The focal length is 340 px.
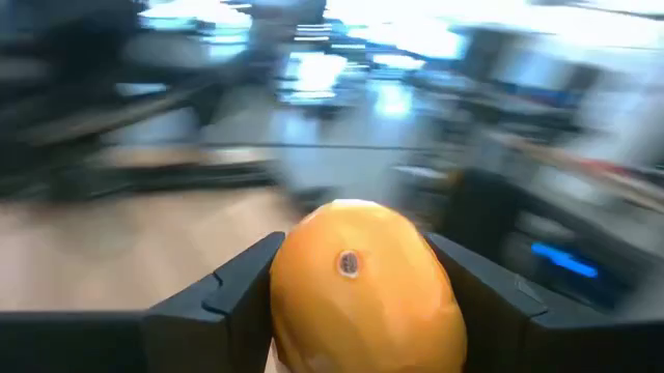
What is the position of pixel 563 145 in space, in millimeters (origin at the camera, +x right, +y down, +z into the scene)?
(1887, -345, 2681)

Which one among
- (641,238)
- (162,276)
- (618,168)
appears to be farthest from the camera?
(618,168)

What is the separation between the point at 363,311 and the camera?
0.221ft

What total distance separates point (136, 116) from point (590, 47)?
3.388 meters

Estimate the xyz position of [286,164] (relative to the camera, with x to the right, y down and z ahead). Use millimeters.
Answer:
(-381, -218, 3027)

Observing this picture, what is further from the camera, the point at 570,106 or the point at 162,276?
the point at 570,106

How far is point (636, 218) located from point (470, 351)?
282.9 cm

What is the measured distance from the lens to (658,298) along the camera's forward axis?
173.3 cm

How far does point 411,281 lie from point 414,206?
2.907 metres

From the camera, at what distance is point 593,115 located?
257.0cm

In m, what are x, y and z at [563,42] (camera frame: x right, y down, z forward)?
(1.881, -1.168, 2.669)

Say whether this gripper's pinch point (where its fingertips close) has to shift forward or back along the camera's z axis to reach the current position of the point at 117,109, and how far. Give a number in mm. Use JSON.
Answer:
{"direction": "forward", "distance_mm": 90}

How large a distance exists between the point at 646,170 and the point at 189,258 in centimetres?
304.2

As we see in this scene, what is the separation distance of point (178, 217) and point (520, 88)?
304.7 centimetres

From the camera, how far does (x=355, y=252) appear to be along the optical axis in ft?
0.241

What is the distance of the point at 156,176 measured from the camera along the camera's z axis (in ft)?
2.024

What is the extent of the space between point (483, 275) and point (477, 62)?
3.340 metres

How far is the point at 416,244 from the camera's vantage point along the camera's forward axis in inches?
3.10

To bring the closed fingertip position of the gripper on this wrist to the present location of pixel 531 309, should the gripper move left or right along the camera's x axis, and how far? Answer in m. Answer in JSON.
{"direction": "right", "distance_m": 0.026}

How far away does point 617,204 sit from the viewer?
2.206 metres

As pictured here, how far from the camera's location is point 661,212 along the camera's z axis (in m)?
2.030

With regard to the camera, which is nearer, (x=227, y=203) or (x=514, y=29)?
(x=227, y=203)

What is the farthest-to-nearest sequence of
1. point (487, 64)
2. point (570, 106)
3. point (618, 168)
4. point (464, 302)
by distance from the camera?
point (487, 64) → point (570, 106) → point (618, 168) → point (464, 302)

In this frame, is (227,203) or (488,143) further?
(488,143)

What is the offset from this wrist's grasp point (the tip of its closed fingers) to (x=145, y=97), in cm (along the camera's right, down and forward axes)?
(-12.6, -7.5, 10.0)

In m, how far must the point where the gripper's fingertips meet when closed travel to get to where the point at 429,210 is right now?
2.790

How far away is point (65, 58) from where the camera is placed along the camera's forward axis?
182 millimetres
